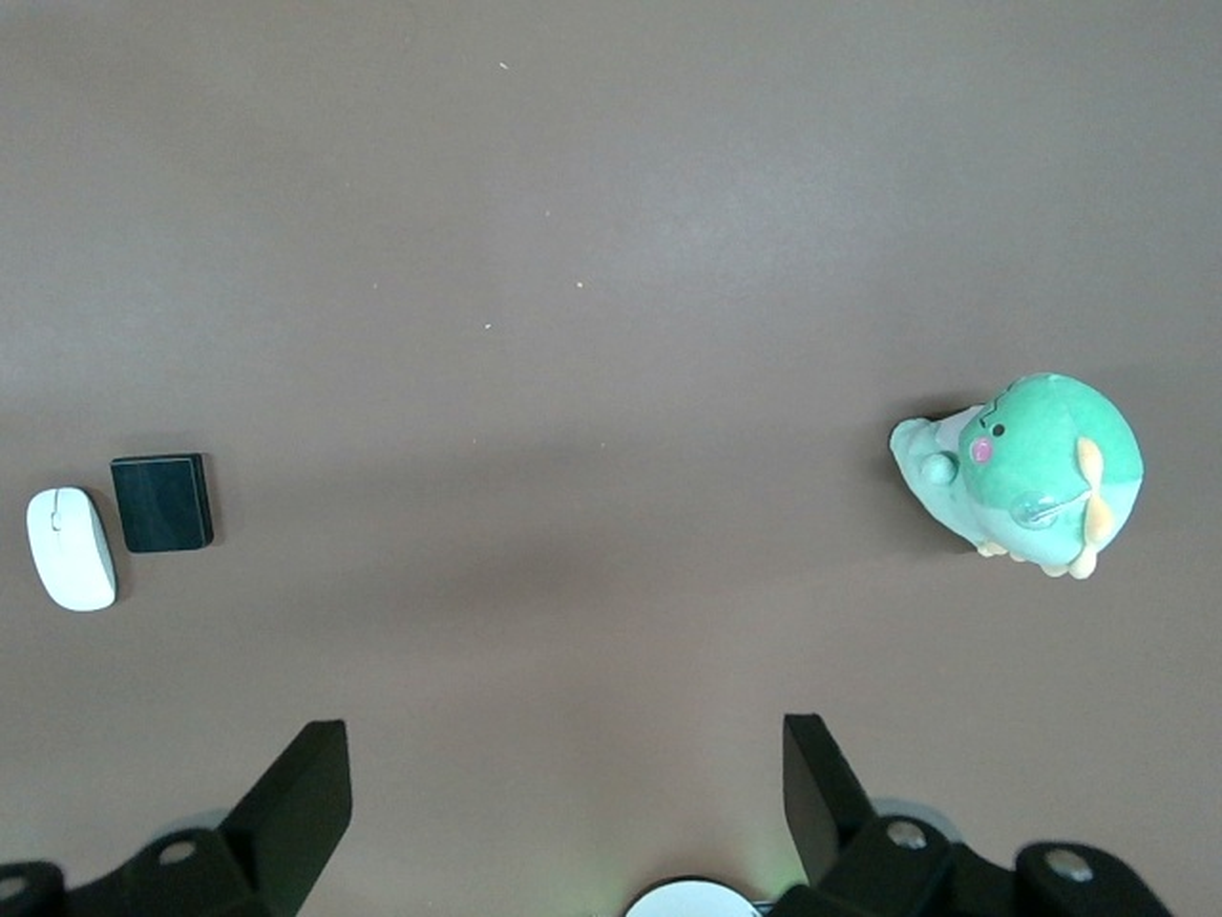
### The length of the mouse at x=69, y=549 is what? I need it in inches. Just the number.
4.4

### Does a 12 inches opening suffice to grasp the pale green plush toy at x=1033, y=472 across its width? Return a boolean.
true

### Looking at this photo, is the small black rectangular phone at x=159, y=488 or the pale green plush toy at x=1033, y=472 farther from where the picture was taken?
small black rectangular phone

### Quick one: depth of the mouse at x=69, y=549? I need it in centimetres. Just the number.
63.1

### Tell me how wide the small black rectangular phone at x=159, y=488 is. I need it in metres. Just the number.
0.078

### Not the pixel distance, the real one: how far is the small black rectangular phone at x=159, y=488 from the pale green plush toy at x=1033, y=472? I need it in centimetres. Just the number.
67.1

